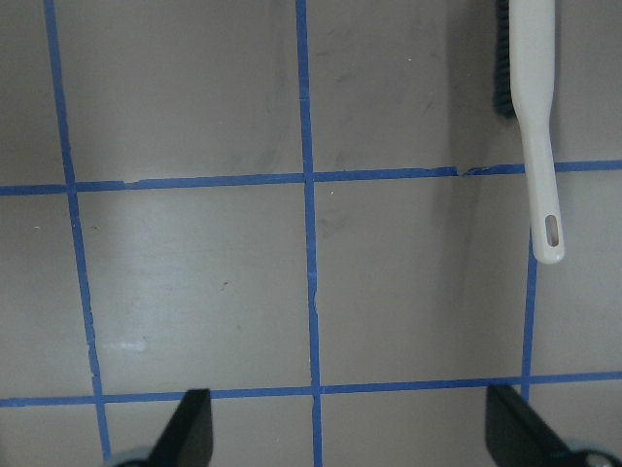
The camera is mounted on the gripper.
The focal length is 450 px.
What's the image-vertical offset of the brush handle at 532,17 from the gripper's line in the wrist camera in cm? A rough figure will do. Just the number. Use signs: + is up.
+23
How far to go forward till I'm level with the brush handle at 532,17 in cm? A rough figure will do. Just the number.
25
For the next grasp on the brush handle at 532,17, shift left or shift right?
right
